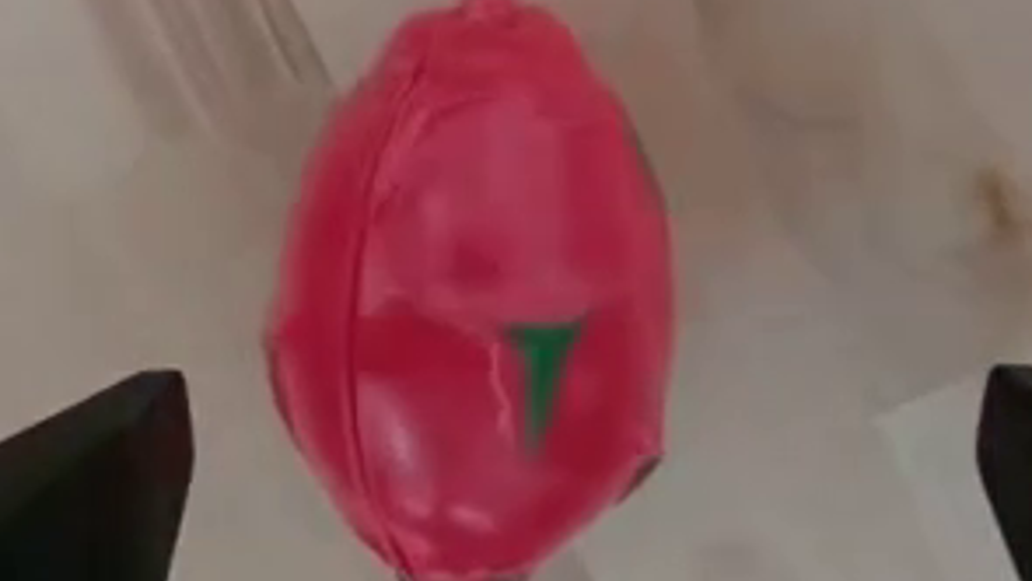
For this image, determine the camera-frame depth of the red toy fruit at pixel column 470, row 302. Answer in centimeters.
about 11.2 centimeters
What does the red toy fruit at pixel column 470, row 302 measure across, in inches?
about 2.0 inches
